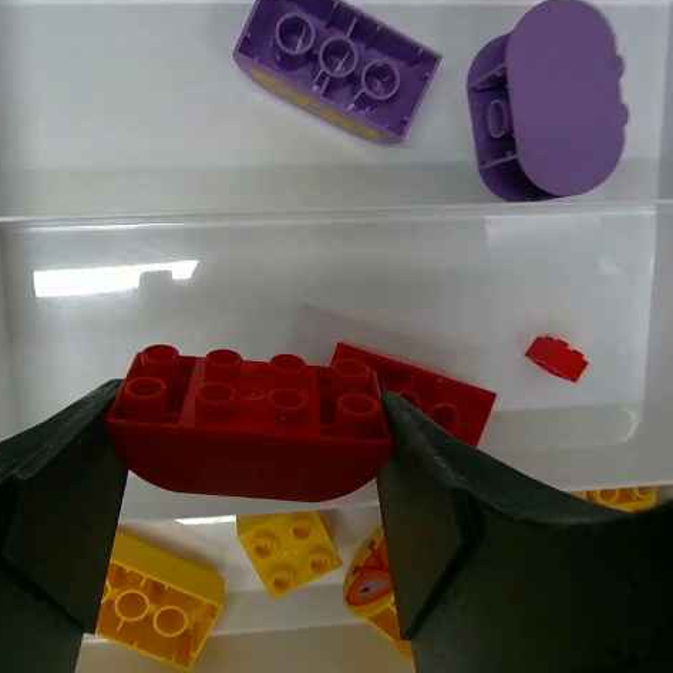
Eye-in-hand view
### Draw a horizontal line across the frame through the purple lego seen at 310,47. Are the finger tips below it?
Yes.

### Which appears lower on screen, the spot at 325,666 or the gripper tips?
In the camera image, the spot at 325,666 appears lower than the gripper tips.

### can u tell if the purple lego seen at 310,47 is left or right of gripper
My answer: right.

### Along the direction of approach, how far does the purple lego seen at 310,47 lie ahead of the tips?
I'd say 4.2 in.

